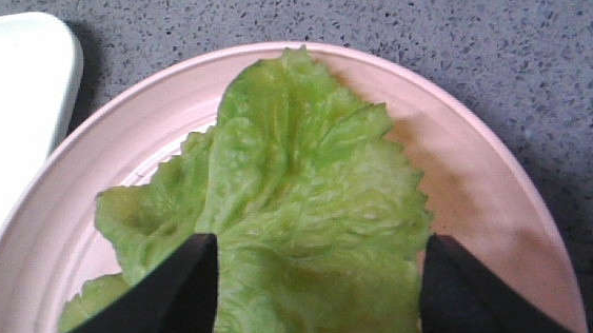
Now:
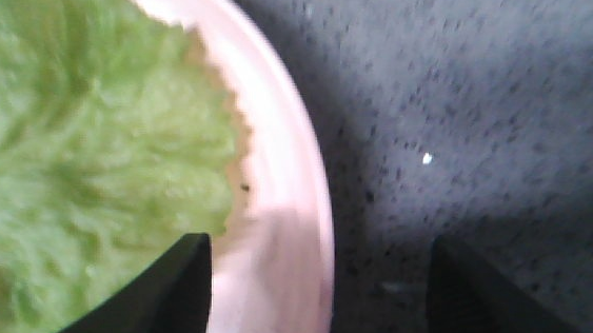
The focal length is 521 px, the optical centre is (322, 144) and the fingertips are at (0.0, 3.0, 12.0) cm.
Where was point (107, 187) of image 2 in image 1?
[311, 269]
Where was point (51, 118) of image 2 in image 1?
[268, 196]
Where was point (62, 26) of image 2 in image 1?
[285, 111]
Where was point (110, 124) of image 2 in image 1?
[316, 204]
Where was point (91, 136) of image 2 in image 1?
[300, 215]
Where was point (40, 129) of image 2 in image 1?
[259, 206]
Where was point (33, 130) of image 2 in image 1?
[253, 207]
